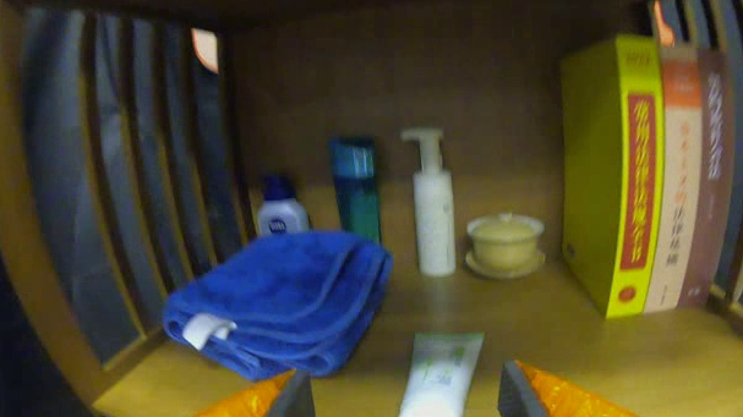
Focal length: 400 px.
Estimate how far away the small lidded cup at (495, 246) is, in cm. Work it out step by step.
Actual span ≈ 8.0 cm
Endpoints: (469, 246), (540, 246)
Span in the image = 540 - 469 = 71 px
Depth = focal length × actual span / span in the image = 400 × 8.0 / 71 = 45.1 cm
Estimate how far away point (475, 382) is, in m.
0.268
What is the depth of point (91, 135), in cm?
26.2
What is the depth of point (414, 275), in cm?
47.2
